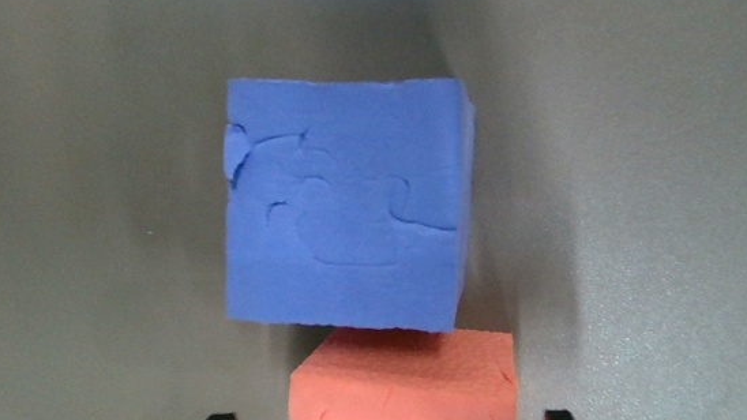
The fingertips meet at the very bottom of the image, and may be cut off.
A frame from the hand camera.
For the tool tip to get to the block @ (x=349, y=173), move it 1 centimeter to the left, 8 centimeters up and 3 centimeters back.
